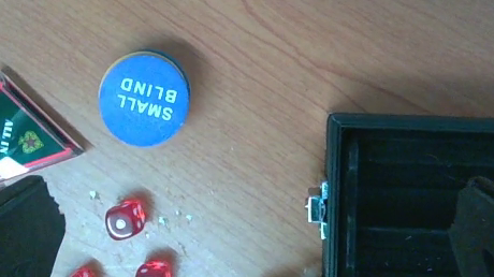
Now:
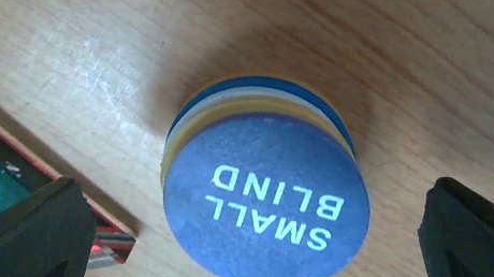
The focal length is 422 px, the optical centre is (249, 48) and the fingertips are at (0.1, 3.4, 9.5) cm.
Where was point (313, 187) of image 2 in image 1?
[163, 86]
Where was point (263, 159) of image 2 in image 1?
[142, 74]
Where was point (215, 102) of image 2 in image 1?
[125, 57]
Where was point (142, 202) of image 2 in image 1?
[89, 128]
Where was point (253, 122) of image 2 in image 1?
[138, 58]
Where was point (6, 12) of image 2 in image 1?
[35, 28]
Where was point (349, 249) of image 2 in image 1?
[181, 118]
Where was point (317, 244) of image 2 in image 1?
[166, 116]
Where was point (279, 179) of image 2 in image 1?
[149, 83]
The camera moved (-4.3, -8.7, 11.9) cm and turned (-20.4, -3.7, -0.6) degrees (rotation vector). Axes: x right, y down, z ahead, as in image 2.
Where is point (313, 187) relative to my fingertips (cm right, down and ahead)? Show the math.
In image 1: (163, 86)
Lens distortion: small
Corrected for the turn = (163, 86) rotated by (20.4, 3.7, 0.6) degrees = (189, -68)
Shift in y = -68 - 187 = -255 px
Pixels from centre = -68 - 48 = -116 px
Depth = (focal length * move down - pixels from centre * move ahead) / shift = (422 * (-8.7) - (-116) * 11.9) / (-255) = (-3671.4 - (-1380.4)) / (-255) = -2291 / (-255) = 9.0 cm
Right of the camera = (x - centre x) * depth / focal length = (313 - 249) * 9.0 / 422 = 1.4 cm
Down from the camera = (y - centre y) * depth / focal length = (187 - 48) * 9.0 / 422 = 3.0 cm
From the fingertips = (right, down, depth) - fingertips = (1.4, 3.0, 9.0) - (0.1, 3.4, 9.5) = (1.3, -0.4, -0.5) cm
Between the fingers? yes
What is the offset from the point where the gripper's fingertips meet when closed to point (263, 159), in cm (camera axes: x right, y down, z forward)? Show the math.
In image 1: (142, 74)
Lens distortion: small
Corrected for the turn = (142, 74) rotated by (20.4, 3.7, 0.6) degrees = (167, -80)
Shift in y = -80 - 159 = -239 px
Pixels from centre = -80 - 48 = -128 px
Depth = (focal length * move down - pixels from centre * move ahead) / shift = (422 * (-8.7) - (-128) * 11.9) / (-239) = (-3671.4 - (-1523.2)) / (-239) = -2148.2 / (-239) = 9.0 cm
Right of the camera = (x - centre x) * depth / focal length = (263 - 249) * 9.0 / 422 = 0.3 cm
Down from the camera = (y - centre y) * depth / focal length = (159 - 48) * 9.0 / 422 = 2.4 cm
From the fingertips = (right, down, depth) - fingertips = (0.3, 2.4, 9.0) - (0.1, 3.4, 9.5) = (0.2, -1.0, -0.5) cm
Between the fingers? maybe
